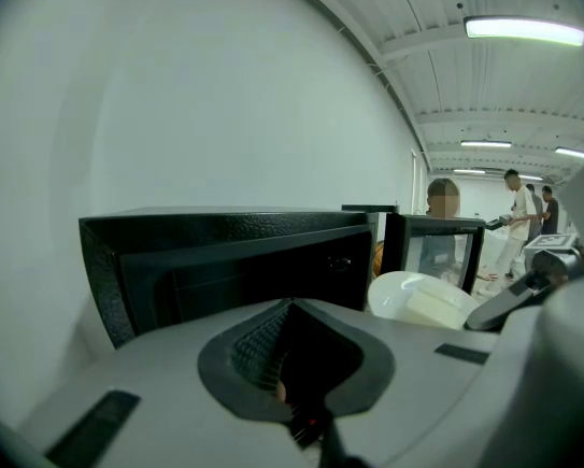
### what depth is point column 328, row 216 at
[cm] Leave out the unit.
16.9

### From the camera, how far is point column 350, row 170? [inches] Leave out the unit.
42.4

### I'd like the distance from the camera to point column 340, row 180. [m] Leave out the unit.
1.016

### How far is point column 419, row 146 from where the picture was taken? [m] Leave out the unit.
2.768

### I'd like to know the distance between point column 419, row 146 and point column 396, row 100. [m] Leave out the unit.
1.744

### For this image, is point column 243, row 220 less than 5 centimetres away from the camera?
no

